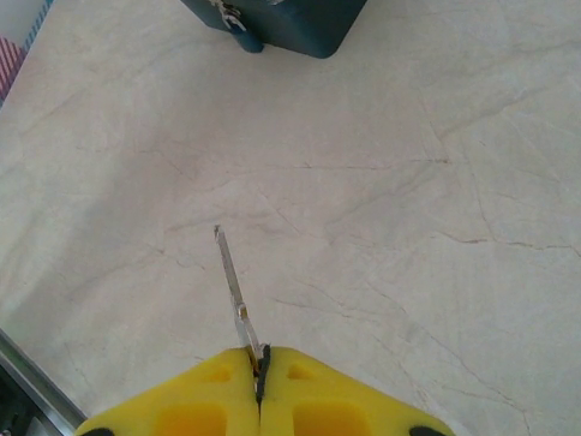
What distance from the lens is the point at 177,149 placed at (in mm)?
427

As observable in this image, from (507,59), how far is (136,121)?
0.338 metres

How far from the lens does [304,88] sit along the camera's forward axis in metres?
0.375

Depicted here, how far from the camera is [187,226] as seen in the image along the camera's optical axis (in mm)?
393

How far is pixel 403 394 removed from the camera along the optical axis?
27.5 cm

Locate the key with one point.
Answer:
(234, 290)

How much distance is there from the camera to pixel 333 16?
1.134 feet

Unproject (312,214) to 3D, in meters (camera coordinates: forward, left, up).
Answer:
(0.338, -0.015, 0.003)

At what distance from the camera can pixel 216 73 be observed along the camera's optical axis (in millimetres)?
431

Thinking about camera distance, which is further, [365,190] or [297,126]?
[297,126]

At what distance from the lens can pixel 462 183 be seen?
0.293 metres

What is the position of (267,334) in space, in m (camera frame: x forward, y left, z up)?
(0.328, 0.017, -0.080)

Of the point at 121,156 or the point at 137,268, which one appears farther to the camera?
the point at 121,156

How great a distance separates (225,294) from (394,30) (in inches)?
9.17

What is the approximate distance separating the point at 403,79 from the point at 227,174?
155 mm

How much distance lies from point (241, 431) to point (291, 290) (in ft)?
0.870

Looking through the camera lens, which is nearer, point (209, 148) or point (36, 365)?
point (209, 148)

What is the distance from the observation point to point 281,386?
0.077m

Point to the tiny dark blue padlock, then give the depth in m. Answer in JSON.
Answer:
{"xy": [246, 35], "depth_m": 0.392}
